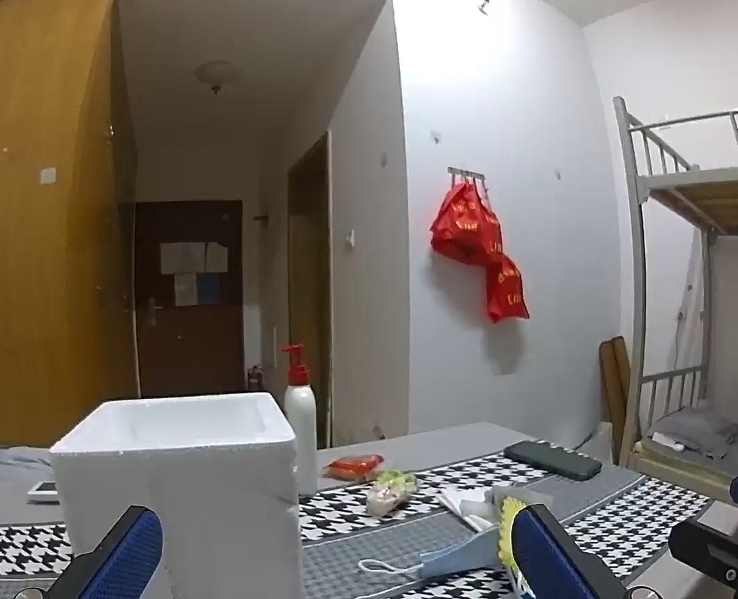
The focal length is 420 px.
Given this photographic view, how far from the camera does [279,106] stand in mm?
3048

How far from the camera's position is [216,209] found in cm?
386.9

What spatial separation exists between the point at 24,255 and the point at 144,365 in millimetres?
2681

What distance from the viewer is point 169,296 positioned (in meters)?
3.659

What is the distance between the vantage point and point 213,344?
3.827 m

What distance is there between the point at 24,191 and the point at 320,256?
1902 mm

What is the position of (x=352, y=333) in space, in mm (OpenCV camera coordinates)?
(-81, 170, 2133)

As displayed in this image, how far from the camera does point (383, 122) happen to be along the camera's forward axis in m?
1.835

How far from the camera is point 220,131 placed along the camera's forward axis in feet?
11.214

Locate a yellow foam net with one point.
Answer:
(504, 534)

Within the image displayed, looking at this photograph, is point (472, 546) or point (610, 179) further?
point (610, 179)

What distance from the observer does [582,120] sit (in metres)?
2.249

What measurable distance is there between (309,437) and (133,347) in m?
3.607

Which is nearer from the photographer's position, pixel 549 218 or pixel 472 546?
pixel 472 546

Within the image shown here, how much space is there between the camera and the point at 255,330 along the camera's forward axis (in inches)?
157.97

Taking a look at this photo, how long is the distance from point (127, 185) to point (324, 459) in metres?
3.122

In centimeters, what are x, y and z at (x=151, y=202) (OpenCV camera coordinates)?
(-201.7, -100.7, 359.2)

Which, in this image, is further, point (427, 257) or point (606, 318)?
point (606, 318)

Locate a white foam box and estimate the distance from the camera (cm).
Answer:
(187, 498), 24.1 cm
